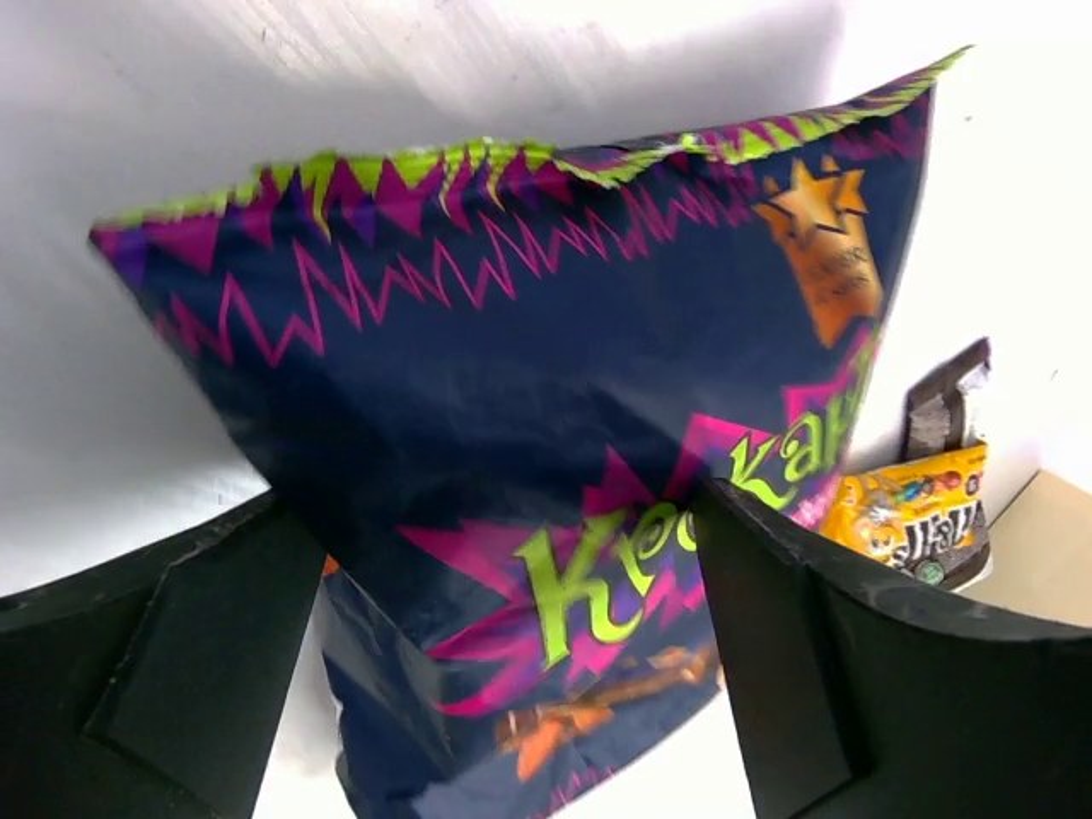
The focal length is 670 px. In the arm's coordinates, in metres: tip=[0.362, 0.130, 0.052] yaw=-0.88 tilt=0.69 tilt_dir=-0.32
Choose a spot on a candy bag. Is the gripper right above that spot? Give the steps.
Candy bag: pixel (487, 354)
Spot straight below the gripper: (509, 491)
Error right in the image ≈ -0.013 m
Error up in the image ≈ 0.043 m
Image right, in the arm's axes = (cos(yaw), sin(yaw)) = (cos(-0.88), sin(-0.88)) = (0.637, -0.771)
Image up, in the arm's axes = (-sin(yaw), cos(yaw)) = (0.771, 0.637)
Move = error right · image right + error up · image up = -0.013 · (0.637, -0.771) + 0.043 · (0.771, 0.637) = (0.025, 0.037) m
Target = tip + move = (0.362, 0.130) + (0.025, 0.037) = (0.387, 0.167) m
Distance to move = √(0.025² + 0.037²) = 0.045 m
Lined up (within 0.02 m)? 0.045 ≥ 0.02, so no
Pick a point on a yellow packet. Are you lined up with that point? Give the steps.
Yellow packet: pixel (911, 516)
Spot straight below the gripper: (509, 491)
Error right in the image ≈ 0.235 m
Error up in the image ≈ -0.121 m
Image right, in the arm's axes = (cos(yaw), sin(yaw)) = (cos(-0.88), sin(-0.88)) = (0.637, -0.771)
Image up, in the arm's axes = (-sin(yaw), cos(yaw)) = (0.771, 0.637)
Move = error right · image right + error up · image up = 0.235 · (0.637, -0.771) + (-0.121) · (0.771, 0.637) = (0.056, -0.258) m
Target = tip + move = (0.362, 0.130) + (0.056, -0.258) = (0.418, -0.128) m
Distance to move = √(0.056² + (-0.258)²) = 0.264 m
Lined up (within 0.02 m)? 0.264 ≥ 0.02, so no
